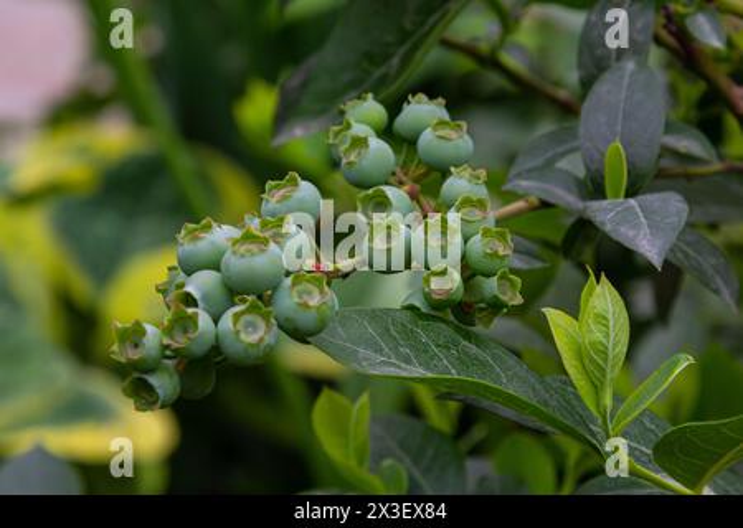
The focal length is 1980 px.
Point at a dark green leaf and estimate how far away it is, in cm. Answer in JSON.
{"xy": [624, 122], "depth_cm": 40.3}
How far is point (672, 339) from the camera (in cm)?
53.3
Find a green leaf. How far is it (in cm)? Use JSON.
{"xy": [449, 365], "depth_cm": 35.5}
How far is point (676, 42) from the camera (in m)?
0.44
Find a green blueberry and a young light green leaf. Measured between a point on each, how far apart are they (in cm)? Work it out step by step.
Green blueberry: pixel (253, 264), depth ≈ 33.4 cm
Young light green leaf: pixel (605, 340), depth ≈ 36.6 cm
Offset in the image plane ≈ 6.5 cm
Depth offset = 36.6 − 33.4 = 3.2 cm
Straight-line distance = √(offset in the image plane² + depth offset²) = √(6.5² + 3.2²) = 7.2 cm
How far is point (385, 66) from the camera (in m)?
0.45
